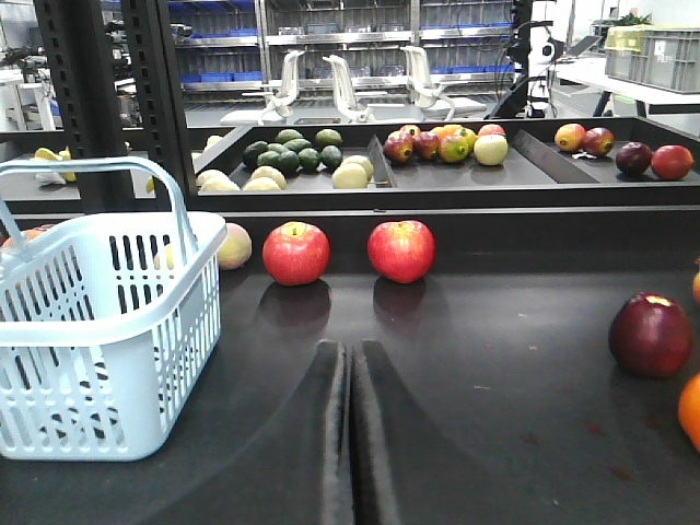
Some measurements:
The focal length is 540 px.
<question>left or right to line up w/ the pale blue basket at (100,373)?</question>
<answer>Left</answer>
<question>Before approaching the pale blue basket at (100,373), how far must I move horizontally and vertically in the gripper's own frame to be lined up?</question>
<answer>Left by 19.4 cm, down by 18.0 cm</answer>
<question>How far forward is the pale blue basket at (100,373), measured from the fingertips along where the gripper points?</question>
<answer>27.2 cm</answer>
